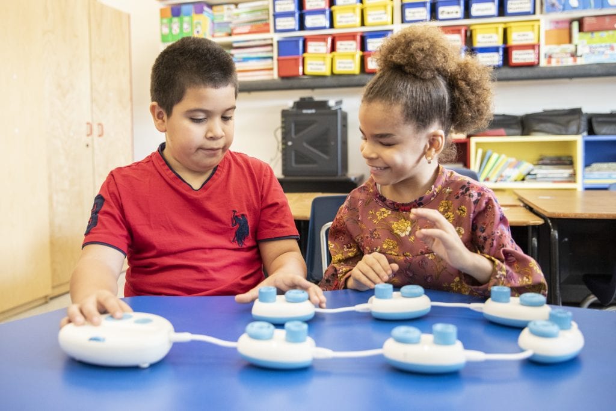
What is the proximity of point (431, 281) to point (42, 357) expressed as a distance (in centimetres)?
77

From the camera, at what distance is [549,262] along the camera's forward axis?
2623mm

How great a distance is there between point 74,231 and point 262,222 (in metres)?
2.97

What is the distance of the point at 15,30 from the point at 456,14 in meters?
2.90

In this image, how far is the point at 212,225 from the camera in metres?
1.39

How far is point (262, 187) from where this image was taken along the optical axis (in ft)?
4.88

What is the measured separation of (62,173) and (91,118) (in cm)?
52

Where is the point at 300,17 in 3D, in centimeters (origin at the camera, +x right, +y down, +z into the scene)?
(-6, -144, 445)

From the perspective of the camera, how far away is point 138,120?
17.0ft

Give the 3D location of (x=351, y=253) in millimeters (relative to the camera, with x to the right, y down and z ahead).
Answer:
(103, 114, 1368)

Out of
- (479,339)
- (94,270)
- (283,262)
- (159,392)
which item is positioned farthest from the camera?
(283,262)

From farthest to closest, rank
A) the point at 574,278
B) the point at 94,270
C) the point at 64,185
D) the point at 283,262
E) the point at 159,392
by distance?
the point at 64,185
the point at 574,278
the point at 283,262
the point at 94,270
the point at 159,392

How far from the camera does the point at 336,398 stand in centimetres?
62

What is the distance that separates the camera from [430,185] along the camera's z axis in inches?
52.3

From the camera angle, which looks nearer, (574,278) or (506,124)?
(574,278)

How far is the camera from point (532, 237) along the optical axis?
2398mm

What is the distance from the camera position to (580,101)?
4273 mm

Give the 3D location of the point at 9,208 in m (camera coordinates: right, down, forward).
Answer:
(-1.74, 0.02, 3.38)

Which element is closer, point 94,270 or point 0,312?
point 94,270

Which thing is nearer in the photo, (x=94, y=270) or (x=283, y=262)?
(x=94, y=270)

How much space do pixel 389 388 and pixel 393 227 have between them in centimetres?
68

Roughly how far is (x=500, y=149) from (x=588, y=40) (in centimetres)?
95

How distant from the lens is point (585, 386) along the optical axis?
2.11ft
